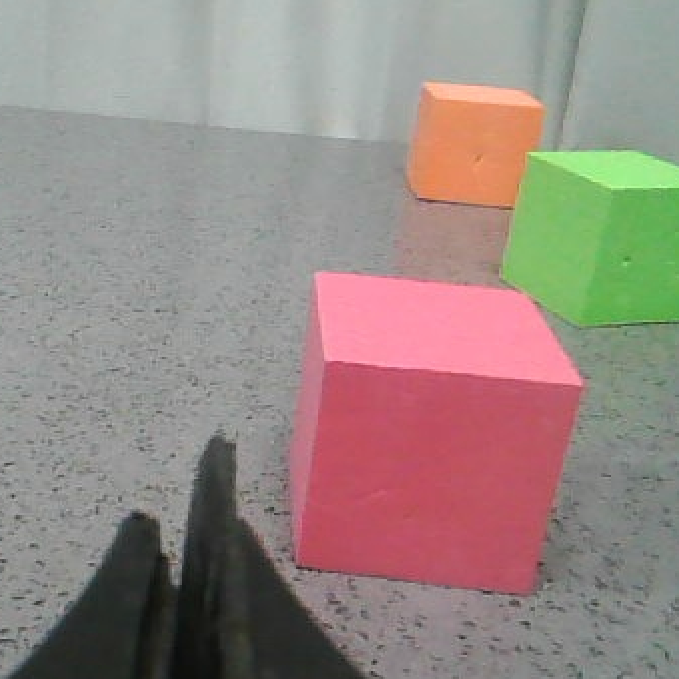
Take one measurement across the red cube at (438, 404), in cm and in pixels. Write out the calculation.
Real size ≈ 8.3 cm
Edges: (417, 579), (454, 284)
Size in pixels = √((454 − 417)² + (579 − 284)²) = 297 px
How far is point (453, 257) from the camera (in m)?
0.50
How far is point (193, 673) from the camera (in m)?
0.10
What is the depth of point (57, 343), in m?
0.37
